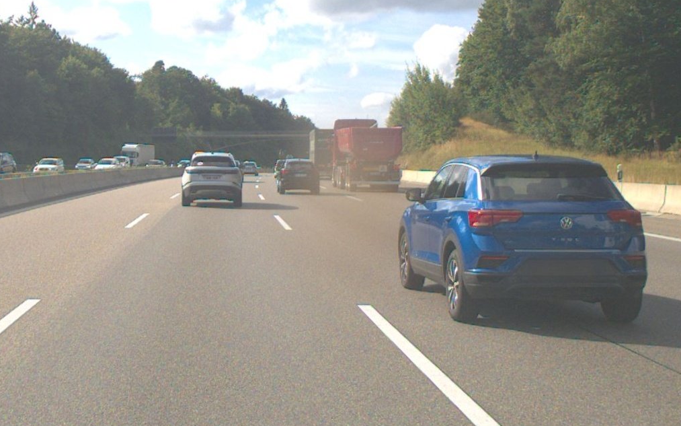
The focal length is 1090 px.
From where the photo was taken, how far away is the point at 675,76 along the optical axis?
78.6m

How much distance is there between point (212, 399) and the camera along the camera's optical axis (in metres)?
6.99

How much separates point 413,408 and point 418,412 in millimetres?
64

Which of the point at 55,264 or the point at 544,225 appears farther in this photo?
the point at 55,264

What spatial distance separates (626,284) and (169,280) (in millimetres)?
6423

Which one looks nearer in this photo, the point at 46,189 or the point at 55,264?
the point at 55,264

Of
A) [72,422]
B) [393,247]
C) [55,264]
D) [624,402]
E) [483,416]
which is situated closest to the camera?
[72,422]

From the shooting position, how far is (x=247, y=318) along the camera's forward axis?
10484mm

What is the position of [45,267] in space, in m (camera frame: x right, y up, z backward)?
(-4.07, -0.73, -14.74)

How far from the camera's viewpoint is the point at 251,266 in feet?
50.6

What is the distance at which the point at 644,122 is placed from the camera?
78.1 metres

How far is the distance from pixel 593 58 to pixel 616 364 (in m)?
72.2

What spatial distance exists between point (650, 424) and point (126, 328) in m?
4.81

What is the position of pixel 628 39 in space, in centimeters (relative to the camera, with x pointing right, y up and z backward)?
(2030, 1178, -7887)

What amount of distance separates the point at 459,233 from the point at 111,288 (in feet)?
14.2

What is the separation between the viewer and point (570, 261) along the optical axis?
891 centimetres

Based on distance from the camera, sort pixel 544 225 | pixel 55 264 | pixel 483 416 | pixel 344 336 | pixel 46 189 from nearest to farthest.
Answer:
pixel 483 416 → pixel 544 225 → pixel 344 336 → pixel 55 264 → pixel 46 189

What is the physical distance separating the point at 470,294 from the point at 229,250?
26.9 ft

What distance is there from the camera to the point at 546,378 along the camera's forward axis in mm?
7936

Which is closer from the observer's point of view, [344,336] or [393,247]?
[344,336]

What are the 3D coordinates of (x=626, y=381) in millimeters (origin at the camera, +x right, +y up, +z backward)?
(2007, -1123, -7991)

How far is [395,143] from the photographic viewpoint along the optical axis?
2043 inches

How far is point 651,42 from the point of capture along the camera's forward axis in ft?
259
